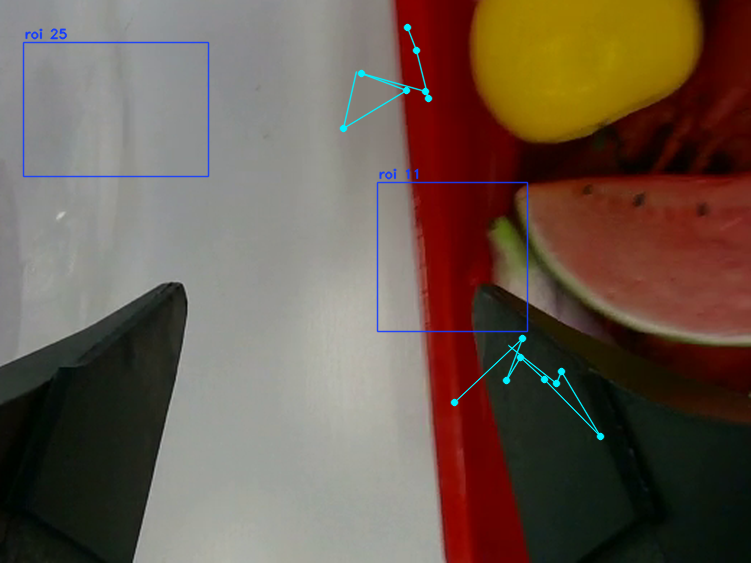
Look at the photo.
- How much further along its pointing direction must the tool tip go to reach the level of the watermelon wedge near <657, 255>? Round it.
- 5 cm
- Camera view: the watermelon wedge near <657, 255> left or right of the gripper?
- right
